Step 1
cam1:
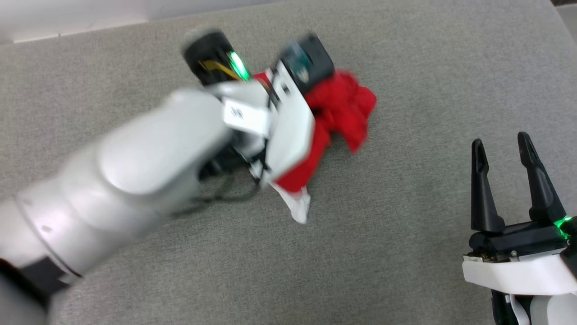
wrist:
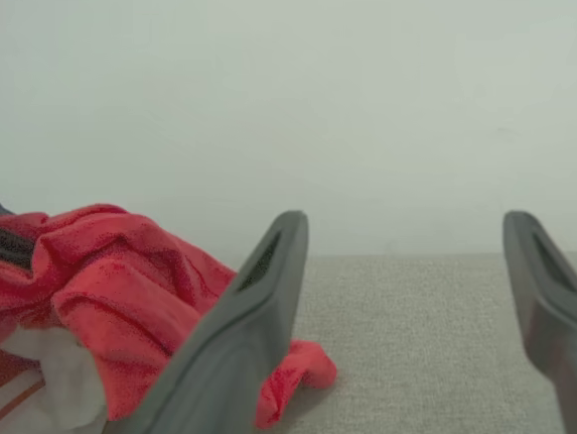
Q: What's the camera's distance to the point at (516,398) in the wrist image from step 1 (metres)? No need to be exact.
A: ~0.27 m.
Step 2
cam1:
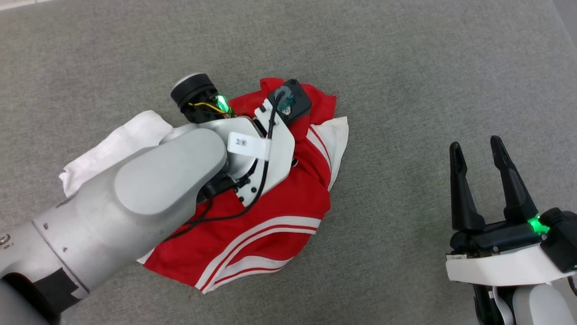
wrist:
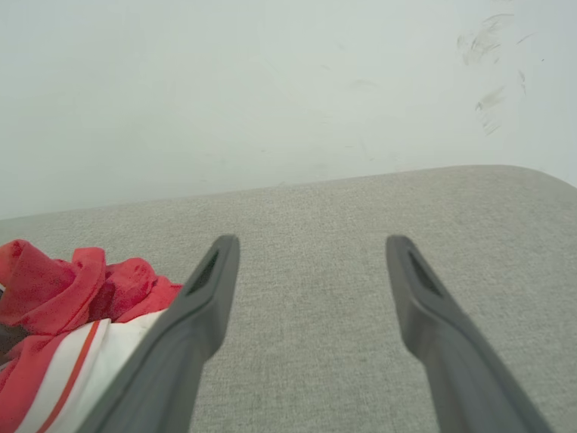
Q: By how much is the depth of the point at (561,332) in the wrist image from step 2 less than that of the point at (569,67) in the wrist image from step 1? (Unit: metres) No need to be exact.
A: 0.30 m.
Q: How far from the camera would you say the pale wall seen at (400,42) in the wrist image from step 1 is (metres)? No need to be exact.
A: ~0.55 m.
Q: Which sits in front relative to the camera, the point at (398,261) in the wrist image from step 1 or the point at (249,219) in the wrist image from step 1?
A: The point at (398,261) in the wrist image from step 1.
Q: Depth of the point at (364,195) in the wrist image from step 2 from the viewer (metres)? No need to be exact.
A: ~0.39 m.
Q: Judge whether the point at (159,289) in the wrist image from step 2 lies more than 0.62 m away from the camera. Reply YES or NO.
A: NO.
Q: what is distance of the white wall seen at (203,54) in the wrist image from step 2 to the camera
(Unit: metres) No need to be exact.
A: ~0.54 m.
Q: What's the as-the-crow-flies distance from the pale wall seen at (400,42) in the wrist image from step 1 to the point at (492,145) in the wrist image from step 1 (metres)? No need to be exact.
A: ~0.17 m.
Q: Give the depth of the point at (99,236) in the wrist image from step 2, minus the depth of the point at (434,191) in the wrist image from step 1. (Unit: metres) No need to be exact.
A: -0.25 m.
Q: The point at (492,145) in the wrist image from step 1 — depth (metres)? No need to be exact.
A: ~0.57 m.
